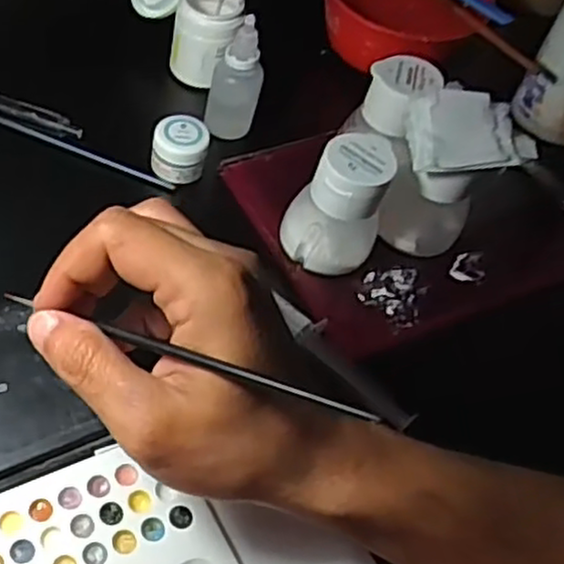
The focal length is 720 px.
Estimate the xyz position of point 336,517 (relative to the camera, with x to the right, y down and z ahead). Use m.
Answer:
(0.019, 0.087, 0.268)

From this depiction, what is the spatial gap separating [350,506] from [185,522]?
82 mm

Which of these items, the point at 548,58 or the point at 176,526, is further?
the point at 548,58

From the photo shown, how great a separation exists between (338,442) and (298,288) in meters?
0.152

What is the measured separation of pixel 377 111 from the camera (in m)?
0.435

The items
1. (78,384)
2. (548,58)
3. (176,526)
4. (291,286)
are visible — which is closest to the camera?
(78,384)

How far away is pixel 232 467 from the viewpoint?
251mm

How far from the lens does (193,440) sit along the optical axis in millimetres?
245

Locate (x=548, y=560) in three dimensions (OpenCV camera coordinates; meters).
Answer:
(0.094, 0.102, 0.279)

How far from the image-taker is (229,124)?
476 mm

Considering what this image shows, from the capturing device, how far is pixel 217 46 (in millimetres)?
478

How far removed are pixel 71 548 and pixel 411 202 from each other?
0.883ft

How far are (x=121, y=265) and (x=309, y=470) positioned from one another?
0.100m

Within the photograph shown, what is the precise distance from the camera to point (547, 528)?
11.13 inches

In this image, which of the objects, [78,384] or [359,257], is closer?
[78,384]

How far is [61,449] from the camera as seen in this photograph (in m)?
0.309

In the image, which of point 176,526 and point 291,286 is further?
point 291,286

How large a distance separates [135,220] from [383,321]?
0.629ft

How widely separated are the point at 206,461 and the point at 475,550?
10.5 cm

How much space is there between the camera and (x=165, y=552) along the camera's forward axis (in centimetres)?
29.8

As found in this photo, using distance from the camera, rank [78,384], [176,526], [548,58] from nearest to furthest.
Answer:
[78,384] → [176,526] → [548,58]

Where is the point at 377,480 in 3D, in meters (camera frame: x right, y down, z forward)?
(0.034, 0.073, 0.271)

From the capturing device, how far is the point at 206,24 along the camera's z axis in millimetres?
476
